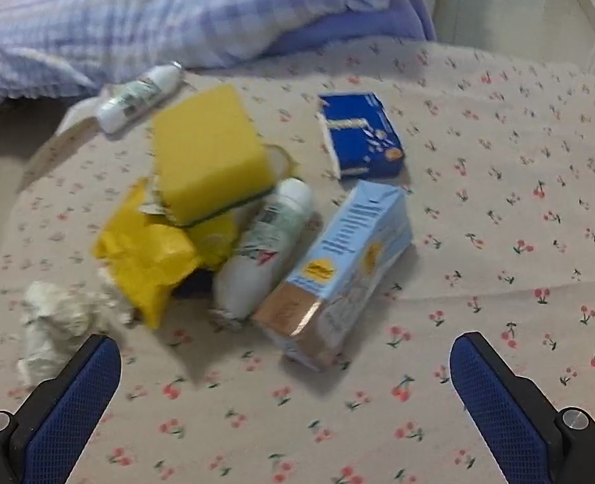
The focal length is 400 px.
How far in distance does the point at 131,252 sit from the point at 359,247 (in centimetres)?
15.1

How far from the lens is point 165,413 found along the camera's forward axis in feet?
0.781

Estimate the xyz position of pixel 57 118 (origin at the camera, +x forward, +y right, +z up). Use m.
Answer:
(1.034, -0.752, 0.379)

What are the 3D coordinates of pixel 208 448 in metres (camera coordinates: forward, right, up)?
(0.223, -0.056, -0.132)

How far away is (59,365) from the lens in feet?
0.824

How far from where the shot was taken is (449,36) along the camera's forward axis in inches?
41.02

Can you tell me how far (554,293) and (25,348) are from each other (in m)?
0.405

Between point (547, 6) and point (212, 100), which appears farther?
point (547, 6)

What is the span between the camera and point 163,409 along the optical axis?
0.240 meters

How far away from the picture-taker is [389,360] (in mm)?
244

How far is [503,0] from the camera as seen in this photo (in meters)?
1.217

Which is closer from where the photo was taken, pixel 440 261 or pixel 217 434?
pixel 217 434

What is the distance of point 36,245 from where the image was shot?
0.340m

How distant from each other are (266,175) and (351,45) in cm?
29.7

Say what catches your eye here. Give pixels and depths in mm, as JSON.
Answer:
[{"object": "tissue", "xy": [61, 328], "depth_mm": 236}, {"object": "white bottle", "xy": [266, 251], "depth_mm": 261}, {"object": "wrapper", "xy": [148, 264], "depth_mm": 236}, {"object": "dark blue packet", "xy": [362, 136], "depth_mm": 318}, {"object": "sponge", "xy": [212, 155], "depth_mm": 201}, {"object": "carton", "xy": [340, 280], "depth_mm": 219}]

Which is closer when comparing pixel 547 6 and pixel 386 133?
pixel 386 133

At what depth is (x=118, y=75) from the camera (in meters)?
0.538

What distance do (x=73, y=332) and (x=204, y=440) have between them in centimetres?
11.7
